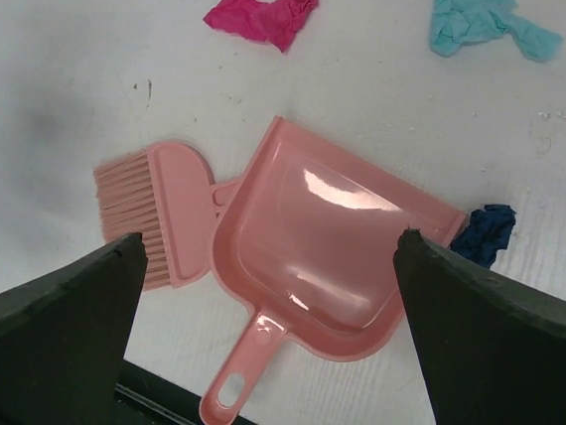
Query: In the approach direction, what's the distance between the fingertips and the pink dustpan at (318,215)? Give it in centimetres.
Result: 10.1 centimetres
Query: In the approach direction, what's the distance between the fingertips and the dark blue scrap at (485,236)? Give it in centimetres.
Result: 6.1 centimetres
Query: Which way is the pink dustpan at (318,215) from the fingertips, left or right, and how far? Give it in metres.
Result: 0.035 metres right
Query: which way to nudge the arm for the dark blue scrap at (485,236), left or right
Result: Right
